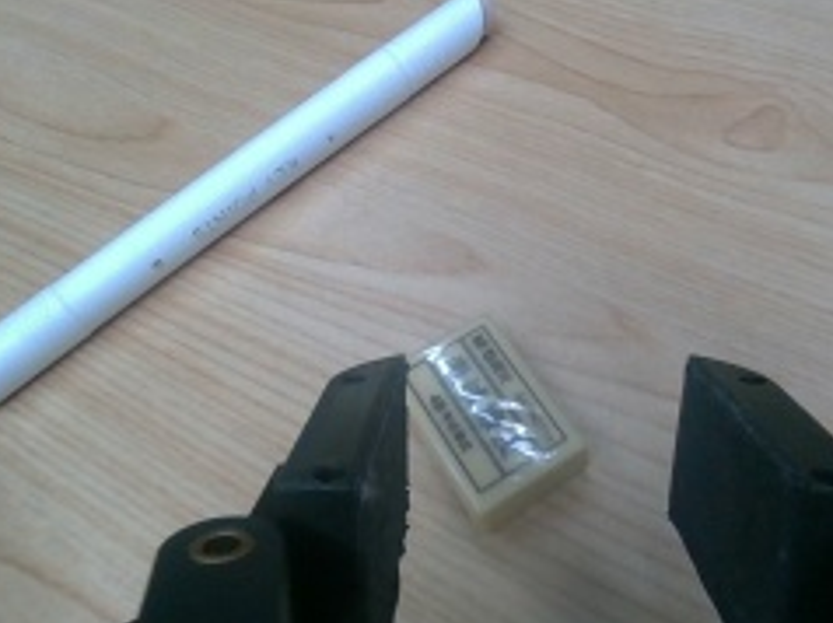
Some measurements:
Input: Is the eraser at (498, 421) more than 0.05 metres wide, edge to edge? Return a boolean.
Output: False
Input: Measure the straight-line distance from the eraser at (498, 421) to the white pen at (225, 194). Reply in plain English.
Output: Around 0.083 metres, point to point.
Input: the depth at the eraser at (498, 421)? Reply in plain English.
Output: Approximately 0.130 metres.
